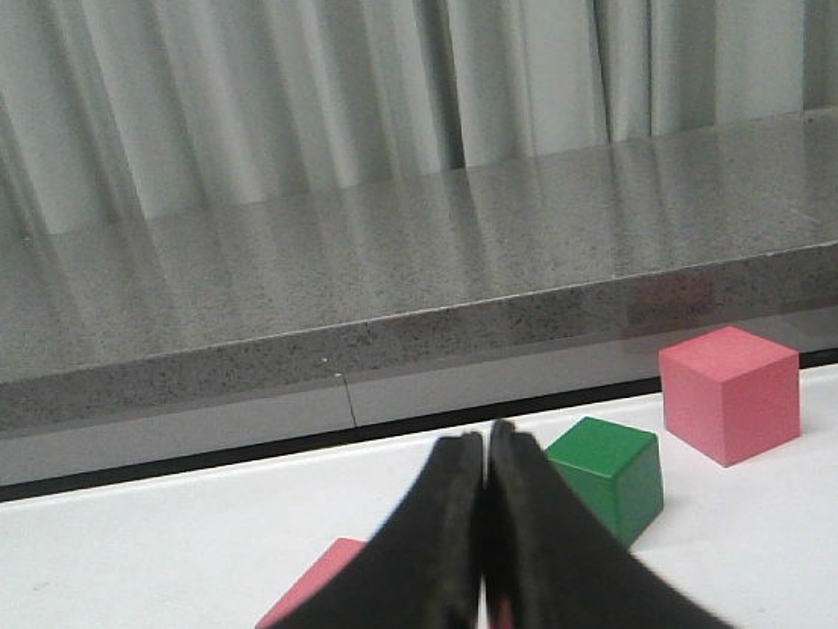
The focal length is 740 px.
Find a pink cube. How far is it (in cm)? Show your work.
Location: (730, 382)
Edge pixels: (664, 402), (797, 388)
Size in pixels = √((797 - 664)² + (402 - 388)²) = 134 px
True size ≈ 8.2 cm
Depth = focal length · true size / size in pixels = 740 · 8.2 / 134 = 45.3 cm
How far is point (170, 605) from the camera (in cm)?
42.7
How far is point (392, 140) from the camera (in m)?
1.134
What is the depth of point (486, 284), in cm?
56.3
